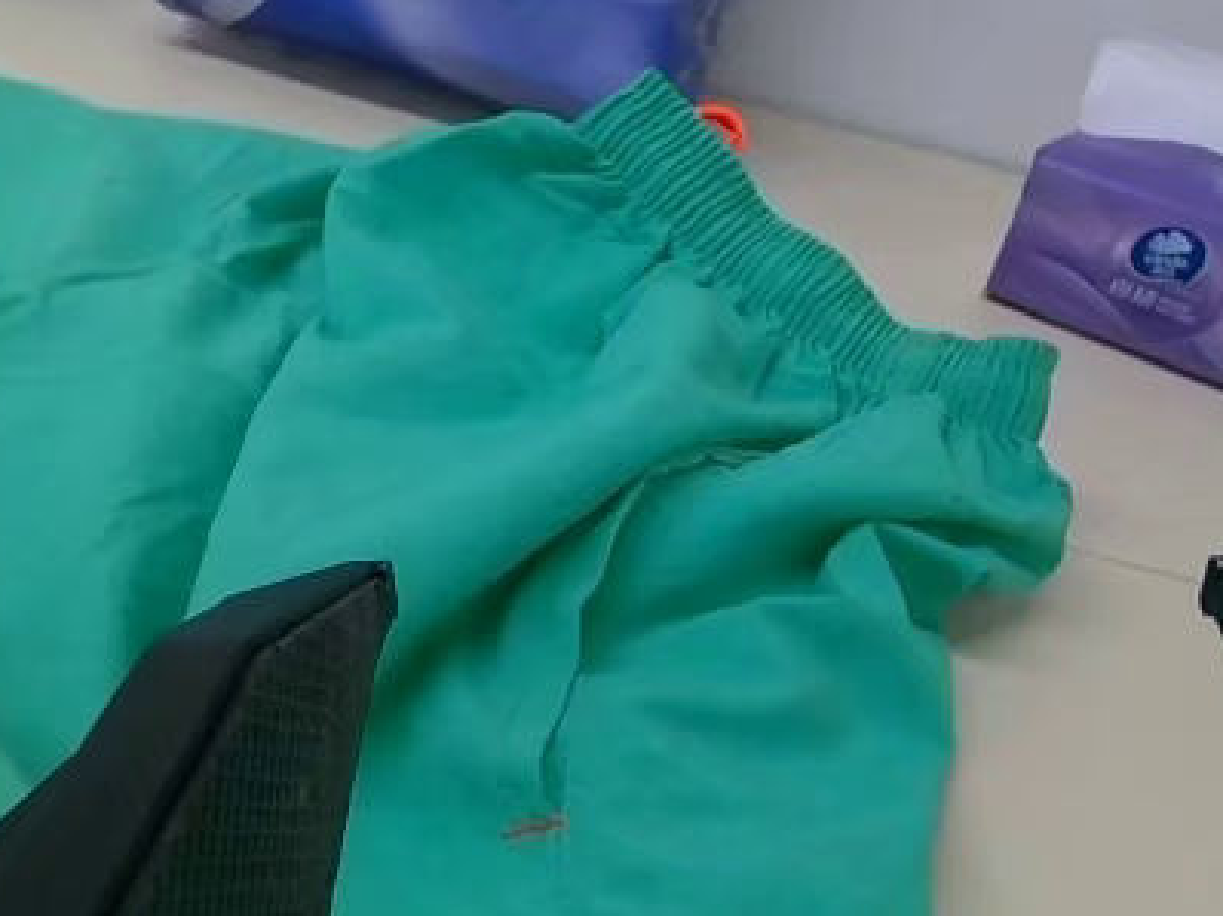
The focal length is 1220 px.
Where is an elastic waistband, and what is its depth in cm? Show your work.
Pixel: (648, 133)
Opposite edges: (587, 115), (1041, 428)
Size in pixels = sqrt((1041 - 587)^2 + (428 - 115)^2) = 551 px
Real size: about 15.6 cm
Depth = focal length * real size / size in pixels = 1220 * 15.6 / 551 = 34.5 cm
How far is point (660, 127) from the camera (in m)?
0.348
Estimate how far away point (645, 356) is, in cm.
29.5
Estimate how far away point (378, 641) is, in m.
0.101
